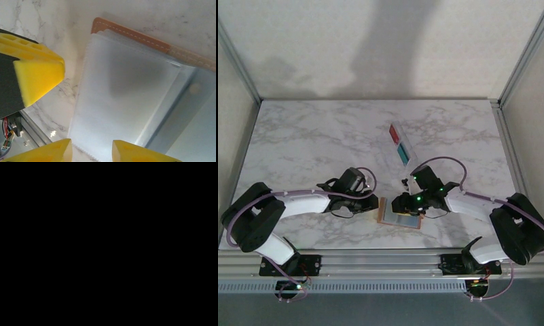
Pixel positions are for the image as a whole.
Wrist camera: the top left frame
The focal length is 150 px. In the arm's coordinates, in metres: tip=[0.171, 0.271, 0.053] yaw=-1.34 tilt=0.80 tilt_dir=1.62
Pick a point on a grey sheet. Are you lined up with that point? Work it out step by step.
Grey sheet: at (122, 98)
Going straight down, the gripper lands at: (118, 130)
Offset right in the picture ~ 0.003 m
Offset up in the picture ~ 0.025 m
Picture right, in the arm's axes = (cos(yaw), sin(yaw)) = (cos(-1.34), sin(-1.34)) = (0.229, -0.973)
Picture up, in the arm's axes = (-sin(yaw), cos(yaw)) = (0.973, 0.229)
Move = offset right * picture right + offset up * picture up = 0.003 * (0.229, -0.973) + 0.025 * (0.973, 0.229) = (0.025, 0.003) m
Target = tip + move = (0.171, 0.271) + (0.025, 0.003) = (0.196, 0.274) m
Distance to move = sqrt(0.025**2 + 0.003**2) = 0.025 m
Lined up (within 0.02 m)? 0.025 >= 0.02, so no
